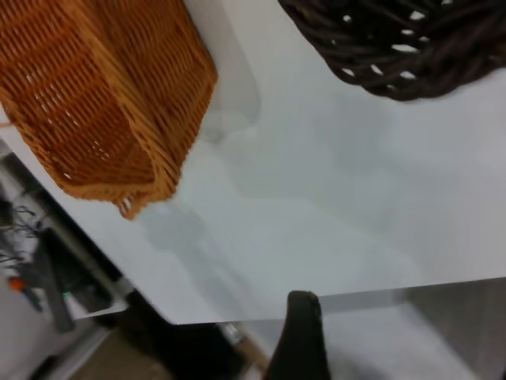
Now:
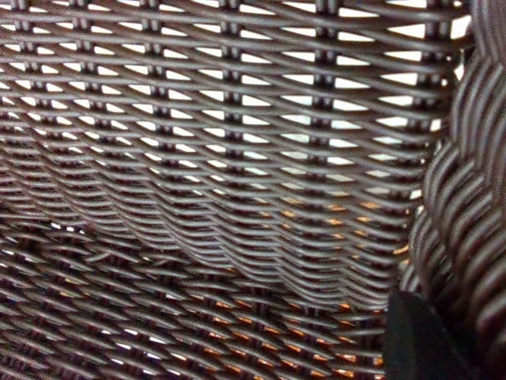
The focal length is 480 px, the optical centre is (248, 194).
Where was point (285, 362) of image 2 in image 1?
out of view
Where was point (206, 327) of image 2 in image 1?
out of view
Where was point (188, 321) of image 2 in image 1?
out of view
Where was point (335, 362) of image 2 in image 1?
out of view
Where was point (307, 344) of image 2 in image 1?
out of view
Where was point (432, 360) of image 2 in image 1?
on the gripper
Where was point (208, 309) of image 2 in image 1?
out of view
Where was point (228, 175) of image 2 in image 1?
out of view
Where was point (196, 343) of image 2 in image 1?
out of view
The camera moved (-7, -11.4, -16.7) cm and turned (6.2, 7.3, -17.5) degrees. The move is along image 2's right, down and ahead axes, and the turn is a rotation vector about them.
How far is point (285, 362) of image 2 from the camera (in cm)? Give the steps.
Match in image 1: out of view, so can't triangulate
Depth ≈ 21.2 cm
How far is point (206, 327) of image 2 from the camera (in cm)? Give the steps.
Match in image 1: out of view, so can't triangulate
Depth ≈ 22.9 cm
